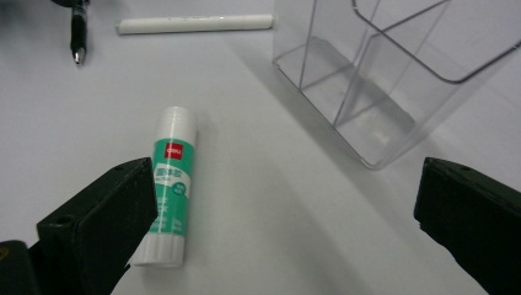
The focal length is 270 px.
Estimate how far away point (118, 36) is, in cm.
24.9
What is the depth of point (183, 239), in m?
0.148
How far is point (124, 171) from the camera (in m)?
0.078
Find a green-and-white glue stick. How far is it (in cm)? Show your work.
Pixel: (171, 184)
Edge pixels: (156, 265), (186, 109)
Span in the image = √((186 − 156)² + (265 − 109)²) = 159 px
Real span ≈ 9.5 cm
Depth = focal length × real span ÷ span in the image = 270 × 9.5 ÷ 159 = 16.1 cm
